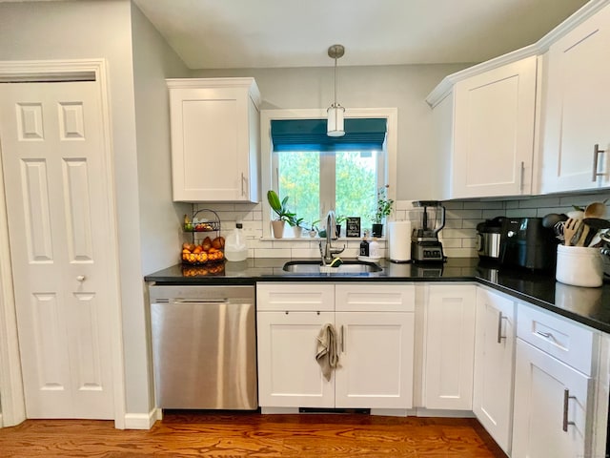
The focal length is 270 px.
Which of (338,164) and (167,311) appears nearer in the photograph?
(167,311)

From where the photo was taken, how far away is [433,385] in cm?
167

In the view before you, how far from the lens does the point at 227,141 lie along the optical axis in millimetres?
1942

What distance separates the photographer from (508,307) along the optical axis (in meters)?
1.37

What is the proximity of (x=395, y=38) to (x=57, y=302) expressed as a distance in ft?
9.08

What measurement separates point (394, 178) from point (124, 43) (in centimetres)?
201

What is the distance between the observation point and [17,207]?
5.26 feet

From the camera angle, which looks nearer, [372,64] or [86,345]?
[86,345]

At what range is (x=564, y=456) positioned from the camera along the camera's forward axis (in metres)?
1.05

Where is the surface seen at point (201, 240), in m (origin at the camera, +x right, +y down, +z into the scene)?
(-0.88, 0.10, 2.32)

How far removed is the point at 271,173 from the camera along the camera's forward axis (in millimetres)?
2350

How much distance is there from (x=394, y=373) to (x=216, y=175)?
1763 mm

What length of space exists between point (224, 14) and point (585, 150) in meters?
2.08

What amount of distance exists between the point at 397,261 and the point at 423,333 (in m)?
0.57

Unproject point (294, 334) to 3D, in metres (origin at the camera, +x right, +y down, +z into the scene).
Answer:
(-0.06, 0.65, 1.67)

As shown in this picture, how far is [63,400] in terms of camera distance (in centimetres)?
171

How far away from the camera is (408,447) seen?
1.55 meters

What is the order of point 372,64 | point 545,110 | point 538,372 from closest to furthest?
point 538,372, point 545,110, point 372,64

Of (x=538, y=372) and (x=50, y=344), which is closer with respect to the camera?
(x=538, y=372)

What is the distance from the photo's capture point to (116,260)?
1601mm

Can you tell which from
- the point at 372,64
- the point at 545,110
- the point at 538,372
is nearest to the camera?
the point at 538,372

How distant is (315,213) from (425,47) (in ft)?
4.85

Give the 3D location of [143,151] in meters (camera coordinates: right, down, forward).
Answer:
(-0.97, -0.47, 1.63)
